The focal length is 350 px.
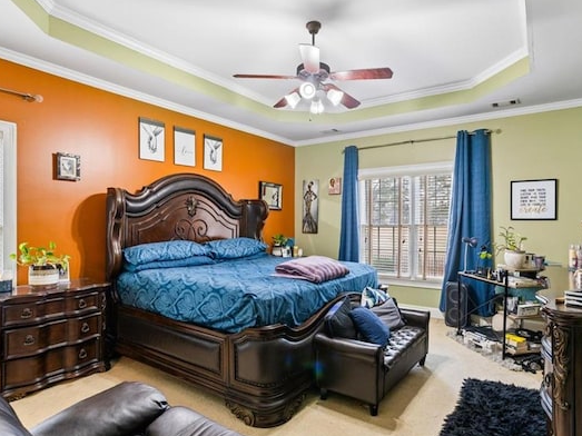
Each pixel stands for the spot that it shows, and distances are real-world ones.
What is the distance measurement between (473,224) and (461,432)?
3.01 metres

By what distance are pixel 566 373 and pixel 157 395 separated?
1768 mm

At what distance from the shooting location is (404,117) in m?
4.87

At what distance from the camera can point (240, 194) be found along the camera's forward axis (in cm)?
553

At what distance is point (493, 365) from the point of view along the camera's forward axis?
332cm

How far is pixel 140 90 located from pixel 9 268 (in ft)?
7.44

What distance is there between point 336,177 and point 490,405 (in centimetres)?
412

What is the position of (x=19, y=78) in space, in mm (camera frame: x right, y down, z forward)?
(-2474, -1274, 3378)

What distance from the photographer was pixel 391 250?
18.0 ft

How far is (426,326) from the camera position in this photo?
328 centimetres

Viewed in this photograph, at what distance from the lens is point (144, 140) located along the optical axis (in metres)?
4.34

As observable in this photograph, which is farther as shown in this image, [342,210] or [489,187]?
[342,210]

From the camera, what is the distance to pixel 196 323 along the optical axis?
9.34 feet

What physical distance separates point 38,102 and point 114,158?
2.73 feet

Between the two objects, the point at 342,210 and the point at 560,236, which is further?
the point at 342,210

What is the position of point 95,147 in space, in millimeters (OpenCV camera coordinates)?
(-2098, -757, 3914)

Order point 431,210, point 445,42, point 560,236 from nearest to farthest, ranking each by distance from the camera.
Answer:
point 445,42, point 560,236, point 431,210

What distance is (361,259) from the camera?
573 centimetres

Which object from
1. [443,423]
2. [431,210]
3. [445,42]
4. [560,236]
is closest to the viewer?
[443,423]

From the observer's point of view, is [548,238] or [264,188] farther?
[264,188]

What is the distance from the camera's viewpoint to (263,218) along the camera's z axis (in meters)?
5.41

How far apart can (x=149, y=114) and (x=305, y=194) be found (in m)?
2.94

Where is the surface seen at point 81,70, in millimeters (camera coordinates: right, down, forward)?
(-2089, -1476, 3671)
